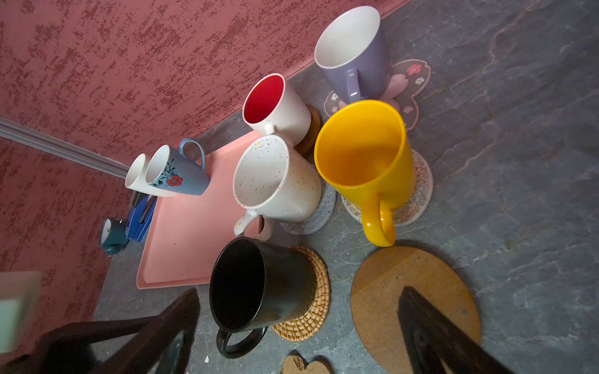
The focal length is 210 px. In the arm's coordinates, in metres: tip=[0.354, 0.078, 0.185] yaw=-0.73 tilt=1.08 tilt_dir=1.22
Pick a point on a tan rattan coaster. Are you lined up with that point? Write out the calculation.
Tan rattan coaster: at (314, 308)
Where the gripper would land if lowered straight down: (384, 301)
Error right in the image ≈ -0.085 m
Error up in the image ≈ -0.006 m
Image right, in the arm's axes = (cos(yaw), sin(yaw)) = (cos(-0.73), sin(-0.73)) = (0.745, -0.667)
Image up, in the arm's axes = (-sin(yaw), cos(yaw)) = (0.667, 0.745)
Move = error right * image right + error up * image up = -0.085 * (0.745, -0.667) + (-0.006) * (0.667, 0.745) = (-0.067, 0.052) m
Goal = tip + move = (0.354, 0.078) + (-0.067, 0.052) = (0.287, 0.130) m
Length of the move = sqrt((-0.067)^2 + 0.052^2) = 0.085 m
Lined up (within 0.02 m)? 0.085 >= 0.02, so no
